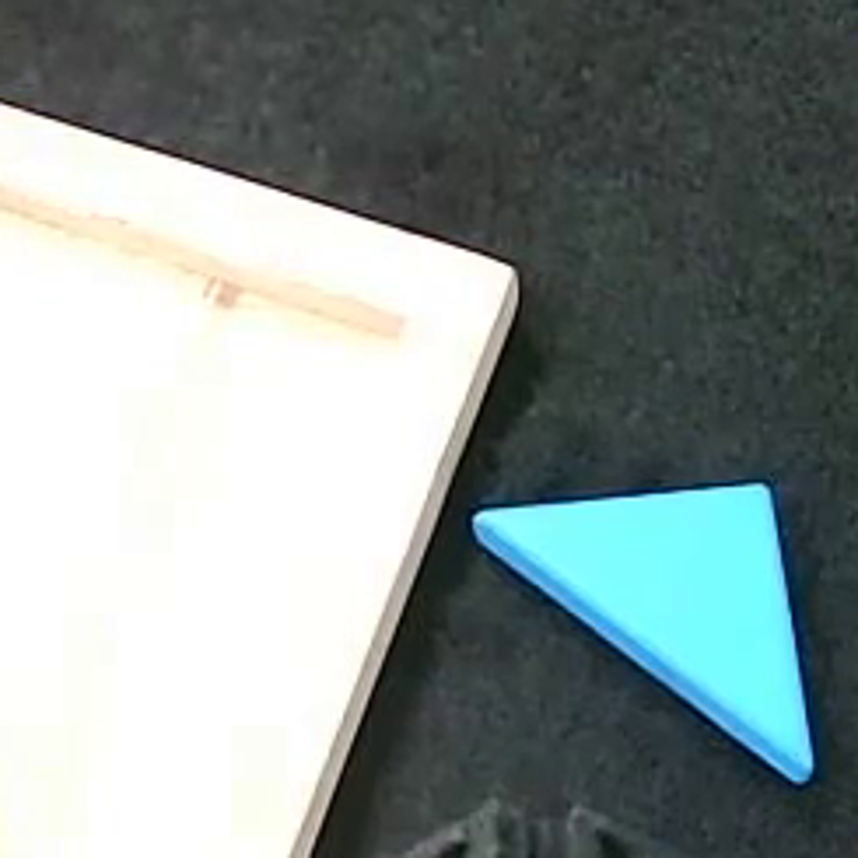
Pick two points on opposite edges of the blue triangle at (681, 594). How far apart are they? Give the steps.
Actual size ~ 2.5 cm
Edge pixels: (632, 660), (764, 487)
Size in the image = sqrt((764 - 632)**2 + (660 - 487)**2) = 218 px
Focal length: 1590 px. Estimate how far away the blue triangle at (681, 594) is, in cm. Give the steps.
Distance = focal length * actual size / size in the image = 1590 * 2.5 / 218 = 18.2 cm
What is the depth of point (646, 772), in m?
0.179
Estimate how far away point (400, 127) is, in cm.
20.0
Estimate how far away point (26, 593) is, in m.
0.177
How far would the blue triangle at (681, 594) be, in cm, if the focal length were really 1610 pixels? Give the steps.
Distance = focal length * actual size / size in the image = 1610 * 2.5 / 218 = 18.5 cm
